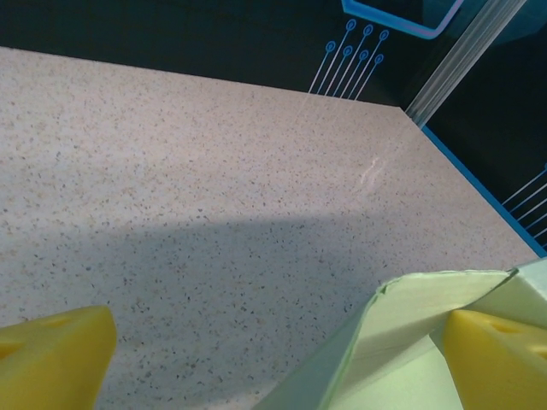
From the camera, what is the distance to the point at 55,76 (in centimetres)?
37.6

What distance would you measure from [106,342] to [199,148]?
1.028 ft

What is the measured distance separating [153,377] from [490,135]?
2.188ft

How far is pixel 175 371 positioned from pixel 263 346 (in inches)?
2.65

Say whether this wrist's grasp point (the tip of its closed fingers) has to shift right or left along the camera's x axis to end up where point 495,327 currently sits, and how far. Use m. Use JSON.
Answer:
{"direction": "right", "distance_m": 0.051}

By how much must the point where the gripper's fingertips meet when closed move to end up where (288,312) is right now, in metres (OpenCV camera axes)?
(0.011, 0.057, 0.190)

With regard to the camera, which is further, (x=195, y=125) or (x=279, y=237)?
(x=195, y=125)

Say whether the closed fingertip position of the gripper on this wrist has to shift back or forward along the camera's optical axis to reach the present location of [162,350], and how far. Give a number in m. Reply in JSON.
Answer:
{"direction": "forward", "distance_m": 0.135}

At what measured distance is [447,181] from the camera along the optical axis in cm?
55.9

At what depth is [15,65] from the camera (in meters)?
0.363

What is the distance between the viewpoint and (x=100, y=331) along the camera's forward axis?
0.288 feet

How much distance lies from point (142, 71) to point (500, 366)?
1.603ft

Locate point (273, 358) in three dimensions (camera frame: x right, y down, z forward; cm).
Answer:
(0.0, 11.7, 25.2)

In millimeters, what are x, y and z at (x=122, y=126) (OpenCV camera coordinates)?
(-164, -85, 361)

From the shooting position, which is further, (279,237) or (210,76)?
(210,76)

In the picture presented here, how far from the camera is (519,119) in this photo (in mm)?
569

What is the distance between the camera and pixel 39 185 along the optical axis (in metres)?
0.277

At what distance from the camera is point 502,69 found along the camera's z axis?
588 millimetres

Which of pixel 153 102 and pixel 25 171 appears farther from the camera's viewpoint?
pixel 153 102

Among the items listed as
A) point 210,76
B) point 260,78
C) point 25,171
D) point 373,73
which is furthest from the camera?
point 373,73

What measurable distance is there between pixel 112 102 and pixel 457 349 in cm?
40.8

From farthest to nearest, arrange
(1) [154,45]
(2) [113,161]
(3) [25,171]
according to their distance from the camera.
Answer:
(1) [154,45] > (2) [113,161] > (3) [25,171]

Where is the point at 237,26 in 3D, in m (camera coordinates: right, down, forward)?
(-0.050, -0.246, 0.455)

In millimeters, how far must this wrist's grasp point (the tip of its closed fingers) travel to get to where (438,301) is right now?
42

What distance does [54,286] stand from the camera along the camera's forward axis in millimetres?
229

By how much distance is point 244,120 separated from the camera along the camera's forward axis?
456 millimetres

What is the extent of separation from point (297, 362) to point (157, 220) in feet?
0.549
